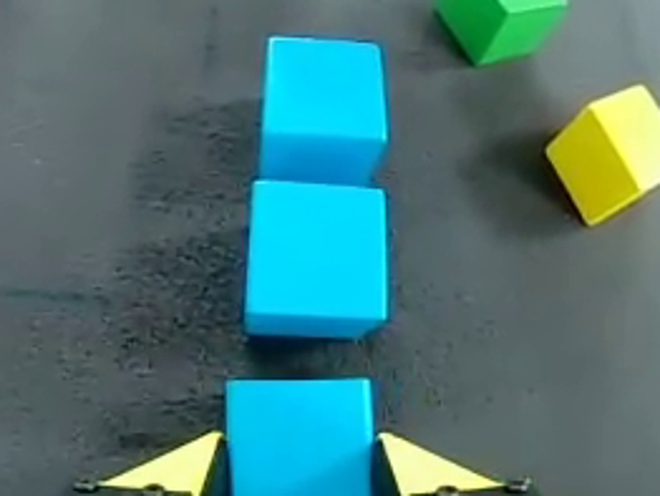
the end blue cube at x=301, y=451-the point at x=205, y=84 closer to camera: the end blue cube at x=301, y=451
the point at x=522, y=180 z-depth: 6 inches
the point at x=525, y=253 depth from viewpoint: 6 inches
distance from camera to the point at x=401, y=318: 6 inches
